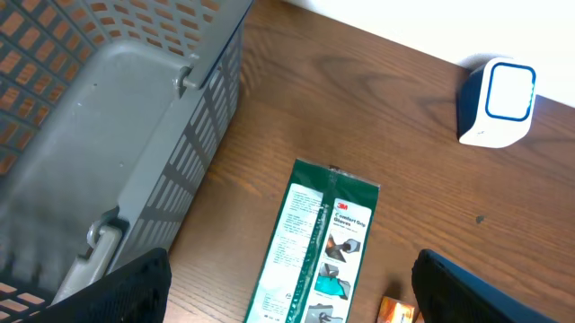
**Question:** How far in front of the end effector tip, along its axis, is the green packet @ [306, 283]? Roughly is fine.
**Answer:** 22 centimetres along the approach axis.

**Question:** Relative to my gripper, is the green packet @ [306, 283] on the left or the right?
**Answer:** It's right for the green packet @ [306, 283].

